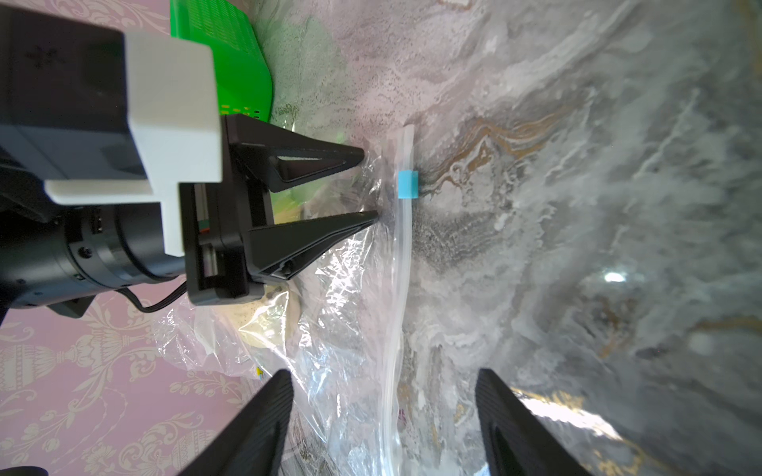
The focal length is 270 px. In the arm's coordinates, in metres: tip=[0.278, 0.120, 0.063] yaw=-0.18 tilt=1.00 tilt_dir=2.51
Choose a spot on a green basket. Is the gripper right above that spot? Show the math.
Green basket: at (210, 22)
Where the gripper would land: (475, 343)
Error right in the image: about -0.306 m
Error up in the image: about 0.255 m
Image right, in the arm's axes = (cos(yaw), sin(yaw)) = (cos(-0.18), sin(-0.18)) = (0.984, -0.179)
Image up, in the arm's axes = (-sin(yaw), cos(yaw)) = (0.179, 0.984)
Move = error right * image right + error up * image up = -0.306 * (0.984, -0.179) + 0.255 * (0.179, 0.984) = (-0.255, 0.306) m
Target = tip + move = (0.278, 0.120) + (-0.255, 0.306) = (0.023, 0.426) m
Distance to move = sqrt((-0.255)^2 + 0.306^2) = 0.398 m
Lined up (within 0.02 m)? 0.398 >= 0.02, so no
